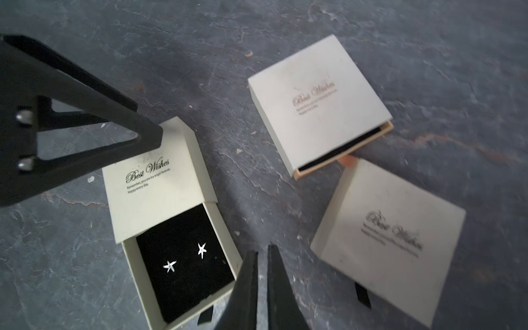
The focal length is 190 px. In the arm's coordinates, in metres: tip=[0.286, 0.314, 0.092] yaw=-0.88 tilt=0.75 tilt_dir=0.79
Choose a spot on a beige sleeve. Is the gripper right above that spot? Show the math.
Beige sleeve: pixel (157, 183)
Where the gripper would land: (268, 244)
Error right in the picture: about -0.093 m
Error up in the picture: about 0.048 m
Picture right, in the arm's axes = (cos(yaw), sin(yaw)) = (cos(-0.88), sin(-0.88)) = (0.637, -0.771)
Picture up, in the arm's axes = (-sin(yaw), cos(yaw)) = (0.771, 0.637)
Move = error right * picture right + error up * picture up = -0.093 * (0.637, -0.771) + 0.048 * (0.771, 0.637) = (-0.022, 0.102) m
Goal = tip + move = (0.286, 0.314) + (-0.022, 0.102) = (0.264, 0.416) m
Distance to move = sqrt((-0.022)^2 + 0.102^2) = 0.104 m
Lined up (within 0.02 m)? 0.104 >= 0.02, so no
